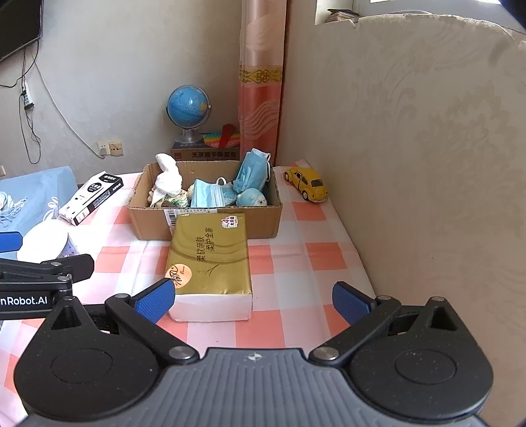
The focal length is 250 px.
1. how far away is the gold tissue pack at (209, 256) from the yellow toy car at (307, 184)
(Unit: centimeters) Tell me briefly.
Approximately 26.8 centimetres.
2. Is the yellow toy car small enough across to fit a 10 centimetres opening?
Yep.
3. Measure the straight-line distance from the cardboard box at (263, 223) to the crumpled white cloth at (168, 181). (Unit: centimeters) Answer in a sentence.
I get 16.5 centimetres.
